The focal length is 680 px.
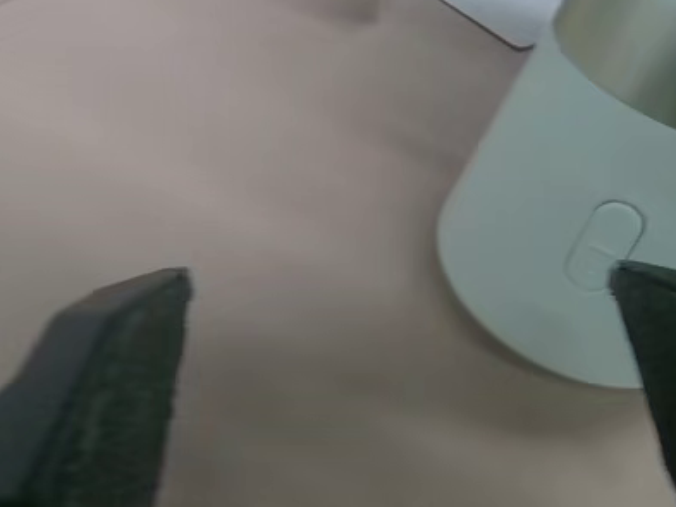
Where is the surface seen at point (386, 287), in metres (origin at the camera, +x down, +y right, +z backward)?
(0.010, 0.014, -0.194)

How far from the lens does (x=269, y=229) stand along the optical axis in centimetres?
20.1

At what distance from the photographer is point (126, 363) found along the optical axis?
0.075 metres

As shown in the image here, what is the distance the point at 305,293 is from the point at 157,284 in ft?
0.321

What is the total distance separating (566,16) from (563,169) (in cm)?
3.5

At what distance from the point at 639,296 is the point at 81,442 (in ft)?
0.245

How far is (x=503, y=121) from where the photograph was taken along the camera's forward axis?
171 mm

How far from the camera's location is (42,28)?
25.3cm

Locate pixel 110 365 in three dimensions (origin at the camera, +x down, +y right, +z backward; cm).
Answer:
(1.1, -2.3, -7.0)

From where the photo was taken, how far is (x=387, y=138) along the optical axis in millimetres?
241

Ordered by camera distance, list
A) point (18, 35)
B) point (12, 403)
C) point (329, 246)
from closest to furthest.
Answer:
point (12, 403) → point (329, 246) → point (18, 35)

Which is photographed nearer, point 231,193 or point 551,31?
point 551,31

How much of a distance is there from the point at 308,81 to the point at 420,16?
0.089 metres

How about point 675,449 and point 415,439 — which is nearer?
point 675,449

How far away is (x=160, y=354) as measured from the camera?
89 millimetres

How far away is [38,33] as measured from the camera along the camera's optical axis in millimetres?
251

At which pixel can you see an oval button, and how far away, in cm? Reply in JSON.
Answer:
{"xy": [611, 241], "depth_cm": 15.2}

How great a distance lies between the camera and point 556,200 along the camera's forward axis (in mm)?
157
